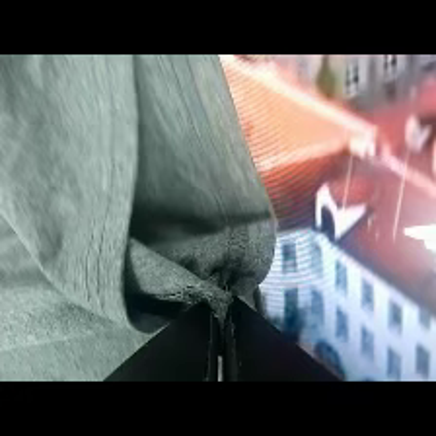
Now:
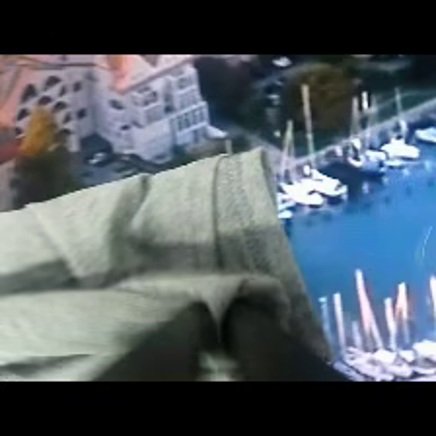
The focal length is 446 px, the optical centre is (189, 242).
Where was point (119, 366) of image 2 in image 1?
on the gripper
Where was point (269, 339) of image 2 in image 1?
on the gripper
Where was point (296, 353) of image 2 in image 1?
on the gripper
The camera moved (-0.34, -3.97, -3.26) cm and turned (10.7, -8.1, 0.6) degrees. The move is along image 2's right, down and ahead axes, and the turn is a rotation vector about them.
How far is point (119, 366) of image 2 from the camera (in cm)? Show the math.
Match in image 1: it moves with the camera, so can't triangulate
Estimated depth ≈ 10.7 cm
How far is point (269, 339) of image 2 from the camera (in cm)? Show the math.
Match in image 1: it moves with the camera, so can't triangulate
Estimated depth ≈ 12.4 cm
